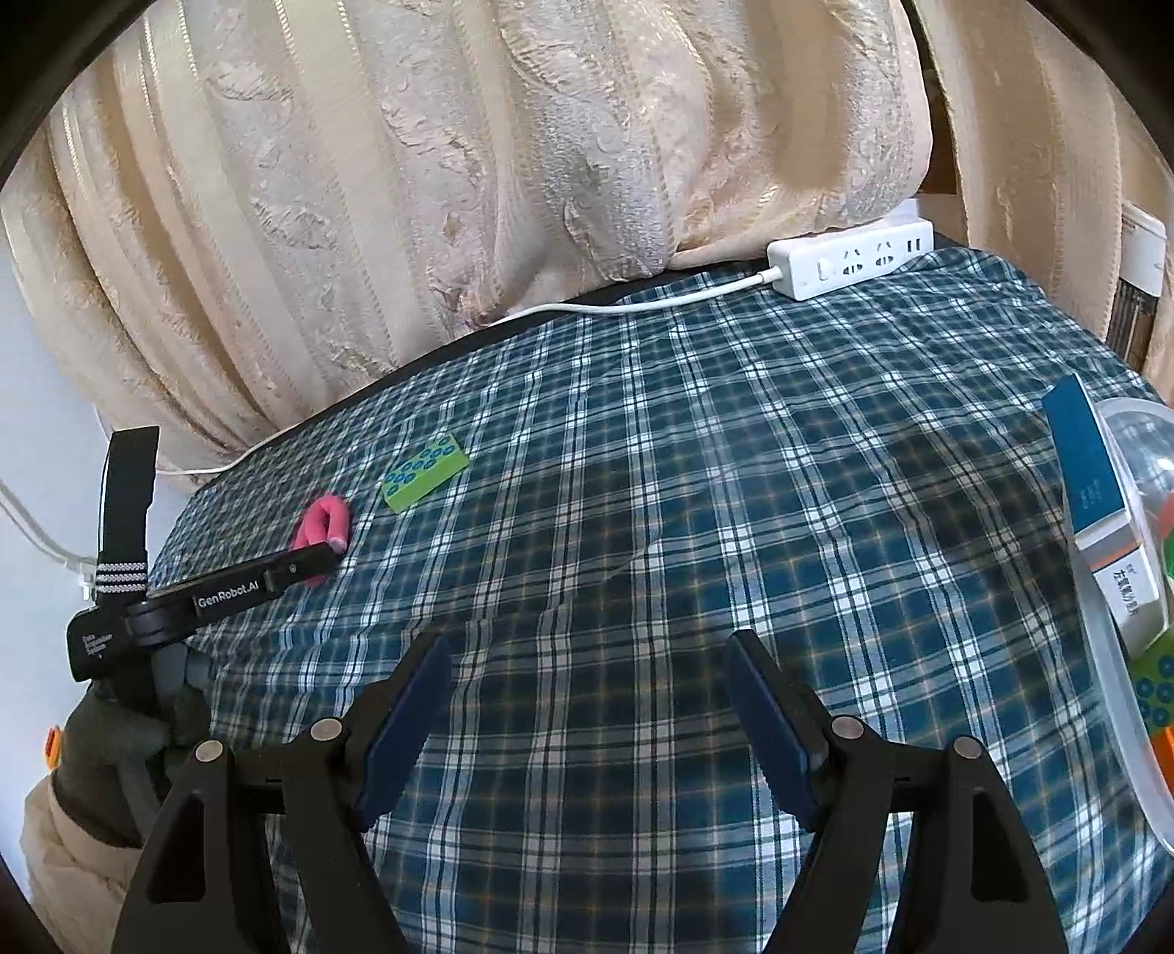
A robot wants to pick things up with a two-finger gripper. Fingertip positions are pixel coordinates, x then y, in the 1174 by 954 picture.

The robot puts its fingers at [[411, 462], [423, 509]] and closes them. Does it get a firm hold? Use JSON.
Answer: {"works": true}

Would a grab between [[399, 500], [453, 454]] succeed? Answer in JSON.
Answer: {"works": false, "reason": "too_narrow"}

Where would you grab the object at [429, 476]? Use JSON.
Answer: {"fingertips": [[383, 503], [472, 446]]}

